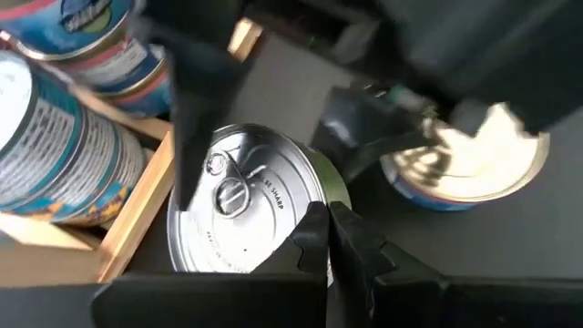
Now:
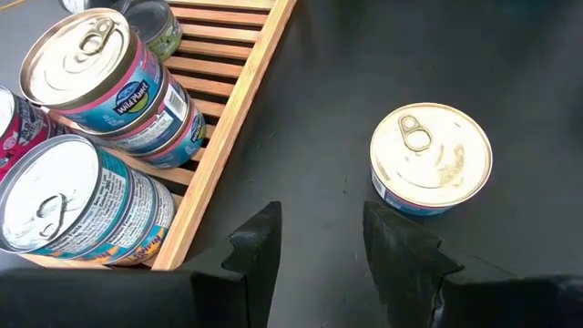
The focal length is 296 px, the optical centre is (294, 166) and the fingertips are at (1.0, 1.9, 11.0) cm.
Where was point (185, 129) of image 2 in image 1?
[162, 71]
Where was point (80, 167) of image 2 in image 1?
[13, 97]
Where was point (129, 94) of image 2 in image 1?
[82, 4]
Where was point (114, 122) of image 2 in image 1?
[62, 43]
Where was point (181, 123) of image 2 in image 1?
[158, 62]
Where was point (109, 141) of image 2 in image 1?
[62, 72]
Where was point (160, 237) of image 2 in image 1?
[122, 197]
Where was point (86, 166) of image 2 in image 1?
[21, 96]
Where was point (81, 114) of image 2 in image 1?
[12, 22]
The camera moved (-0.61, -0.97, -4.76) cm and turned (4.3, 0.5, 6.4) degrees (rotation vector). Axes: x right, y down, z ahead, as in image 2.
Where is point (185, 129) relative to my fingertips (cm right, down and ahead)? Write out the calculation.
Match in image 1: (162, 71)
Lens distortion: small
Corrected for the turn = (162, 71) rotated by (-4.3, -0.5, -6.4) degrees = (153, 110)
Disparity in x = 153 - 185 = -32 px
Pixels from centre = 153 - 294 = -141 px
Depth = (focal length * move right - pixels from centre * move ahead) / disparity = (296 * (-0.61) - (-141) * (-4.76)) / (-32) = (-180.56 - 671.16) / (-32) = -851.72 / (-32) = 26.6 cm
Right of the camera = (x - centre x) * depth / focal length = (185 - 294) * 26.6 / 296 = -9.8 cm
Down from the camera = (y - centre y) * depth / focal length = (129 - 166) * 26.6 / 296 = -3.3 cm
From the fingertips = (right, down, depth) - fingertips = (-9.8, -3.3, 26.6) - (1.0, 1.9, 11.0) = (-10.8, -5.2, 15.6) cm
Between the fingers? no
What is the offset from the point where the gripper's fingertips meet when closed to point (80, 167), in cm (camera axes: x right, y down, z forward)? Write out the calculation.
Match in image 1: (13, 97)
Lens distortion: small
Corrected for the turn = (13, 97) rotated by (-4.3, -0.5, -6.4) degrees = (6, 151)
Disparity in x = 6 - 80 = -74 px
Pixels from centre = 6 - 294 = -288 px
Depth = (focal length * move right - pixels from centre * move ahead) / disparity = (296 * (-0.61) - (-288) * (-4.76)) / (-74) = (-180.56 - 1370.88) / (-74) = -1551.44 / (-74) = 21.0 cm
Right of the camera ≈ -15.4 cm
Down from the camera ≈ 0.0 cm
From the fingertips = (right, down, depth) - fingertips = (-15.4, 0.0, 21.0) - (1.0, 1.9, 11.0) = (-16.4, -1.9, 10.0) cm
Between the fingers? no
